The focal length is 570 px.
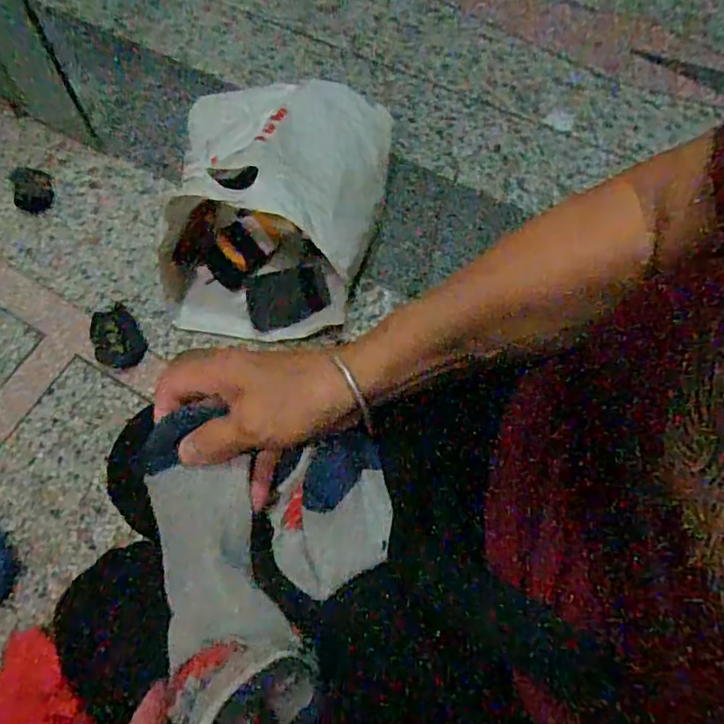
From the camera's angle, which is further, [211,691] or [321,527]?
[321,527]

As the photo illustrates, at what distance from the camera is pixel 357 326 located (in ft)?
3.064

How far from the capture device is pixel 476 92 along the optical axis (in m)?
1.116

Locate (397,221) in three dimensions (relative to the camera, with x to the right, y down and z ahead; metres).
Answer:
(0.058, -0.236, 0.958)

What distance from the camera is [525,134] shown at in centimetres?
108.1

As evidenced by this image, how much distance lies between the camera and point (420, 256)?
0.982m

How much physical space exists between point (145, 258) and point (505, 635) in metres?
0.839

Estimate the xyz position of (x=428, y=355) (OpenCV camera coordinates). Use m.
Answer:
(0.039, -0.004, 0.350)

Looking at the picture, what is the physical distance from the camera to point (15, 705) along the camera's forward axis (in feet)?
2.357

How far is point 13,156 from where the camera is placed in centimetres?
102.9

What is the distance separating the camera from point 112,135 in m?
1.045

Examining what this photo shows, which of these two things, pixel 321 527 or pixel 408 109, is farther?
pixel 408 109

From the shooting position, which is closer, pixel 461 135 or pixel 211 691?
pixel 211 691

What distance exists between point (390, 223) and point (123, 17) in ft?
2.537

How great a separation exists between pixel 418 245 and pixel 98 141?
650mm

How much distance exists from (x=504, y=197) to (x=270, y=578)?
2.806ft

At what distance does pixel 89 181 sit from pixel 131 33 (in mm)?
388

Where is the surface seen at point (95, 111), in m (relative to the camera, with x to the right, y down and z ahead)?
(-0.506, -0.476, 1.019)

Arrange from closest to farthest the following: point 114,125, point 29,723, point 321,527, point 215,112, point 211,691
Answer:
point 211,691 < point 321,527 < point 29,723 < point 215,112 < point 114,125

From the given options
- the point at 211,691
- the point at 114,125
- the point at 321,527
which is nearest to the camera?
the point at 211,691

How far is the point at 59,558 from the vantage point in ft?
2.578

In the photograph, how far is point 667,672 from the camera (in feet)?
1.098

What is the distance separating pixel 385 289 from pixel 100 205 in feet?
1.806
